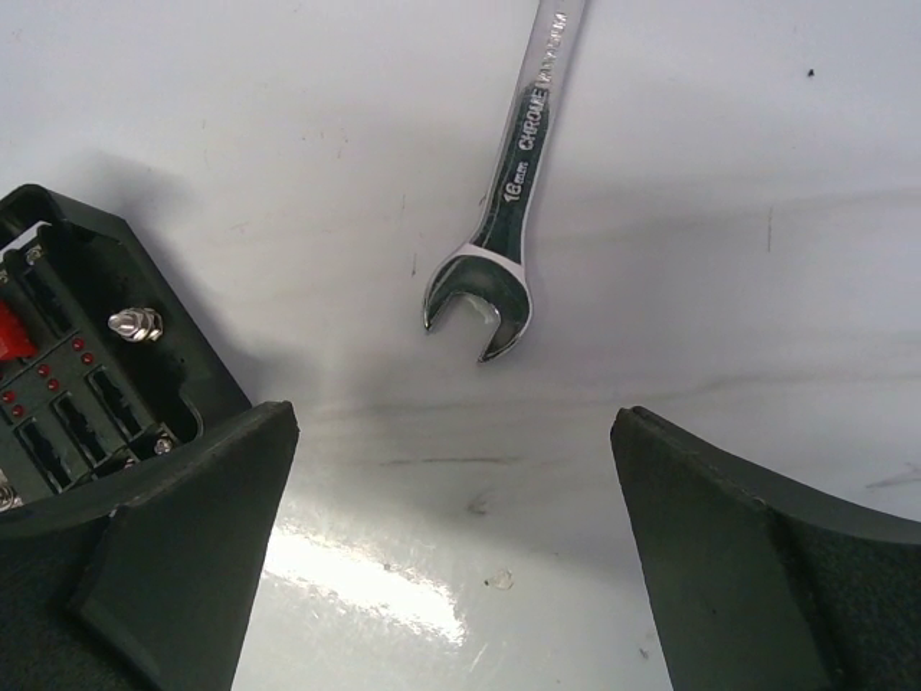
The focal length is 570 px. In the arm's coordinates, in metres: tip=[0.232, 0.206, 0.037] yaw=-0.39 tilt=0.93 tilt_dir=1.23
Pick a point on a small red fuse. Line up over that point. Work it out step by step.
Small red fuse: pixel (15, 339)
Going straight down, the gripper lands at: (452, 411)
Error right in the picture ≈ -0.119 m
Error up in the picture ≈ 0.021 m
Picture right, in the arm's axes = (cos(yaw), sin(yaw)) = (cos(-0.39), sin(-0.39)) = (0.925, -0.380)
Picture up, in the arm's axes = (-sin(yaw), cos(yaw)) = (0.380, 0.925)
Move = error right × picture right + error up × picture up = -0.119 × (0.925, -0.380) + 0.021 × (0.380, 0.925) = (-0.102, 0.065) m
Goal = tip + move = (0.232, 0.206) + (-0.102, 0.065) = (0.130, 0.271) m
Distance to move = √((-0.102)² + 0.065²) = 0.121 m
Already lined up (within 0.02 m)? 0.121 ≥ 0.02, so no
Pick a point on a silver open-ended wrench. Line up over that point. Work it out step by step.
Silver open-ended wrench: pixel (484, 269)
Going straight down, the gripper lands at: (452, 411)
Error right in the picture ≈ 0.011 m
Error up in the picture ≈ 0.042 m
Picture right, in the arm's axes = (cos(yaw), sin(yaw)) = (cos(-0.39), sin(-0.39)) = (0.925, -0.380)
Picture up, in the arm's axes = (-sin(yaw), cos(yaw)) = (0.380, 0.925)
Move = error right × picture right + error up × picture up = 0.011 × (0.925, -0.380) + 0.042 × (0.380, 0.925) = (0.026, 0.035) m
Goal = tip + move = (0.232, 0.206) + (0.026, 0.035) = (0.258, 0.241) m
Distance to move = √(0.026² + 0.035²) = 0.044 m
Already lined up (within 0.02 m)? 0.044 ≥ 0.02, so no
